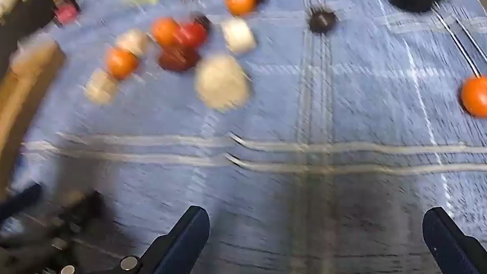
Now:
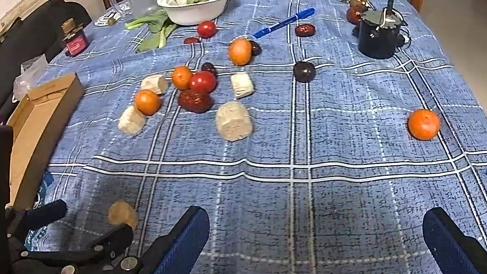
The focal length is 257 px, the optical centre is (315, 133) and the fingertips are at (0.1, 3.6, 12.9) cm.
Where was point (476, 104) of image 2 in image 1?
out of view
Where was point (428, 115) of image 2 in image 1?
out of view
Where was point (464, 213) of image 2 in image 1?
out of view
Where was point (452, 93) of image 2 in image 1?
out of view
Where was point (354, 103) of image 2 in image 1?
[388, 63]
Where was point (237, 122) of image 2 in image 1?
[226, 83]
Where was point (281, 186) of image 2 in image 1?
[287, 178]
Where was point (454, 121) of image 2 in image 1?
out of view
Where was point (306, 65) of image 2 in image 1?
[325, 14]
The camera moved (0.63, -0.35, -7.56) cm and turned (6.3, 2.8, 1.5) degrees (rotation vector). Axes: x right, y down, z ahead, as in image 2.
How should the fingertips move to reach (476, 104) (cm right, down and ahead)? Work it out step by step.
In image 1: out of view, so can't triangulate
Depth by eye ~ 27.4 cm
Right of the camera ~ 20.0 cm
Down from the camera ~ -3.5 cm
From the fingertips = (right, down, depth) - fingertips = (20.0, -3.5, 27.4) - (0.1, 3.6, 12.9) = (19.9, -7.1, 14.5) cm
Between the fingers? no
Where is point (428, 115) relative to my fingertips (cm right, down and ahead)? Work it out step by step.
In image 1: out of view, so can't triangulate
Depth by eye ~ 24.3 cm
Right of the camera ~ 11.4 cm
Down from the camera ~ -1.8 cm
From the fingertips = (right, down, depth) - fingertips = (11.4, -1.8, 24.3) - (0.1, 3.6, 12.9) = (11.3, -5.4, 11.4) cm
Between the fingers? no
